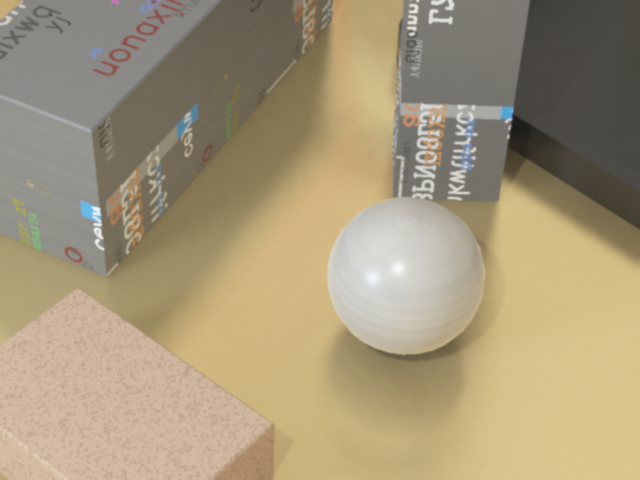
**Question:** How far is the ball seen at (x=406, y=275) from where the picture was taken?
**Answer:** about 51.5 centimeters

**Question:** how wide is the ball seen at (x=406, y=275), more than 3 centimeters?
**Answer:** yes

